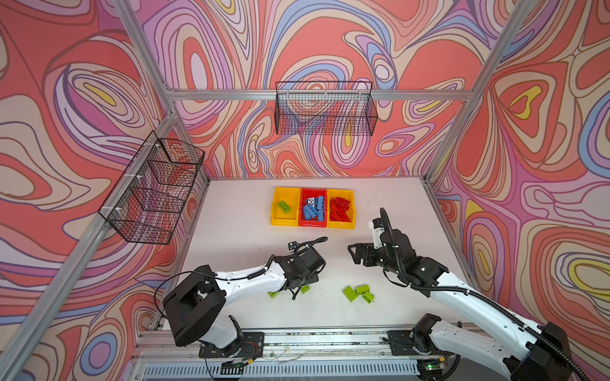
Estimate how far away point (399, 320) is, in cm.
81.3
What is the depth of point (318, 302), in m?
0.842
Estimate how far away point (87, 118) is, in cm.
59.8
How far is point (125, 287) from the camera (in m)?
0.719
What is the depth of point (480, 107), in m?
0.924
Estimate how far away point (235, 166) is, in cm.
122.7
